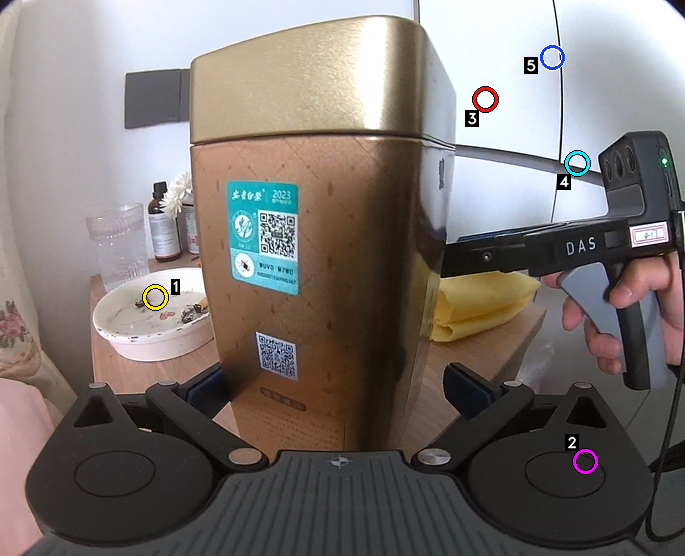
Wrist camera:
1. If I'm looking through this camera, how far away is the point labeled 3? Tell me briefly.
533 mm.
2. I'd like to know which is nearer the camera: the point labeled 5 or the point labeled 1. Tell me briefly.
That's the point labeled 1.
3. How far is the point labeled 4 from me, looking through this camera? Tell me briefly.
I'd say 454 mm.
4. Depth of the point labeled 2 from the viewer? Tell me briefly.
45 mm, roughly.
